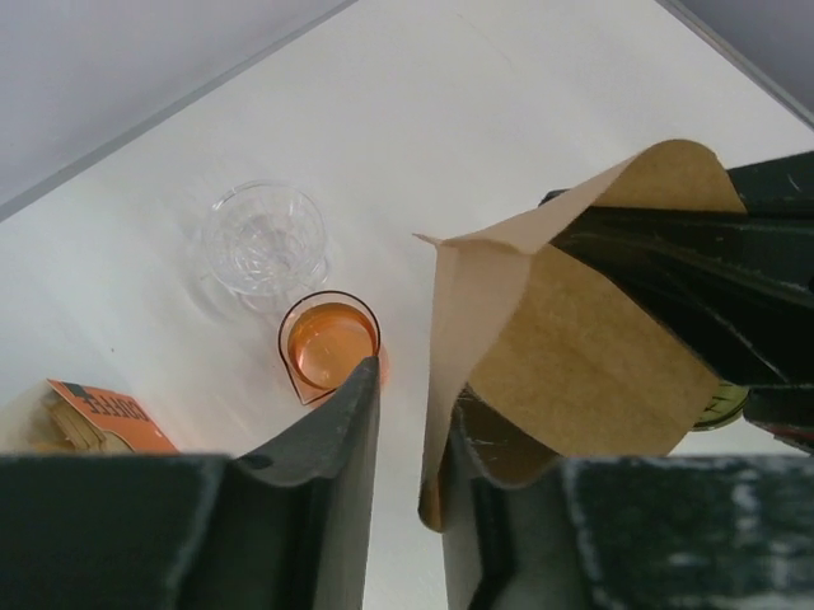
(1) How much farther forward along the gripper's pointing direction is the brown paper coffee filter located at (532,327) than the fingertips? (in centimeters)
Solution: 1.7cm
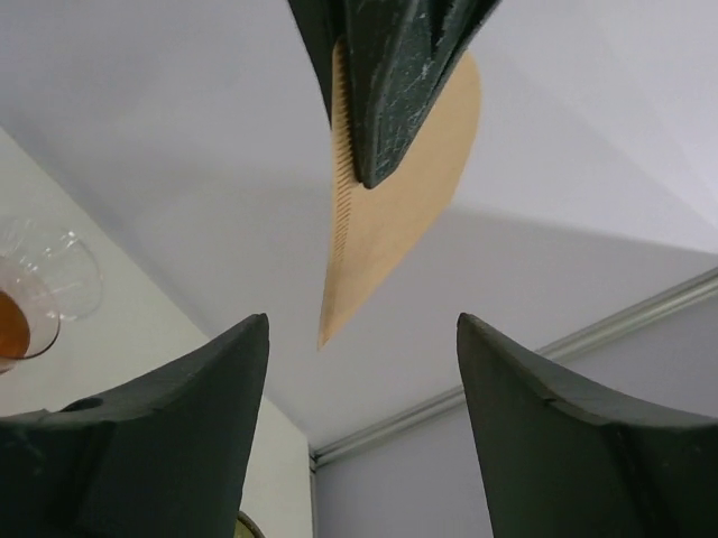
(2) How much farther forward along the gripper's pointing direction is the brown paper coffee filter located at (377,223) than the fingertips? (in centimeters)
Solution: 2.9cm
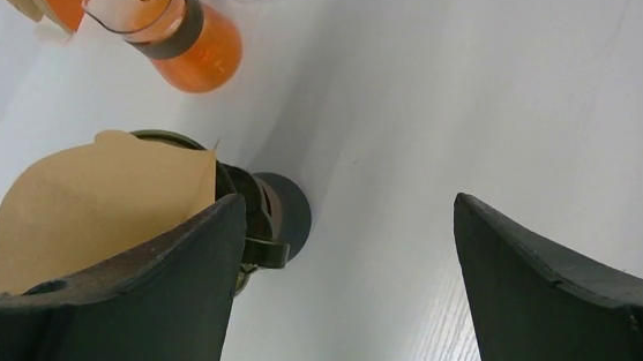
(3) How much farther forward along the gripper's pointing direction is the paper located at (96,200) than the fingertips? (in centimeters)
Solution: 2.6cm
